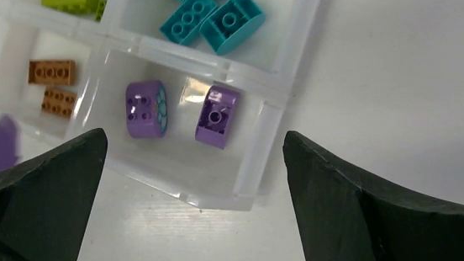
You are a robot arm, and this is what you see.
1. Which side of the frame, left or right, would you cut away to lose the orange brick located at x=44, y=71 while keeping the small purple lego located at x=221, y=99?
left
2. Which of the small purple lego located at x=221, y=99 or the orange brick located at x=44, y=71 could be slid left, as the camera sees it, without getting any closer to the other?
the orange brick
